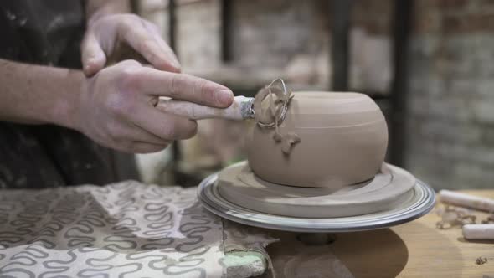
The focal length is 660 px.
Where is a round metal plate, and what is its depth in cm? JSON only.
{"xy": [318, 223], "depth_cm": 58.7}
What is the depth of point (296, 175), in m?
0.647
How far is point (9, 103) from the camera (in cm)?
72.6
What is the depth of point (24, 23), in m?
0.820
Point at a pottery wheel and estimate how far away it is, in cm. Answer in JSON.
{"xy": [316, 202], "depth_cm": 60.8}
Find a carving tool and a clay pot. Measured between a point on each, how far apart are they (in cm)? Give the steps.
Carving tool: pixel (234, 109), depth ≈ 64.6 cm
Clay pot: pixel (322, 141), depth ≈ 63.9 cm
Difference in the image plane ≈ 9.2 cm
Depth difference = 64.6 - 63.9 = 0.7 cm
Total distance = √(difference in the image plane² + depth difference²) = √(9.2² + 0.7²) = 9.2 cm
